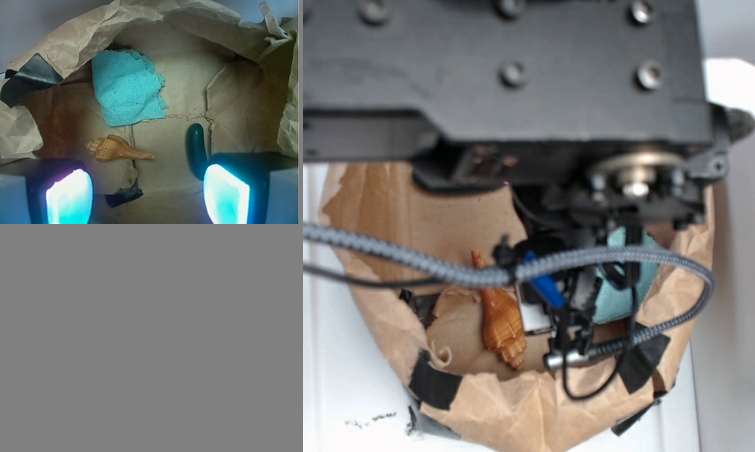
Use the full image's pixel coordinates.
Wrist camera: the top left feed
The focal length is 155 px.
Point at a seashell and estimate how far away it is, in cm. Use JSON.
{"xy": [118, 149], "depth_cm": 18.1}
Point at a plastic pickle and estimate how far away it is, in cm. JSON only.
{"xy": [195, 148], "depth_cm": 18.9}
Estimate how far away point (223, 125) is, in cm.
20.1
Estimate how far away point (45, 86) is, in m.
0.099
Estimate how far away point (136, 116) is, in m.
0.195
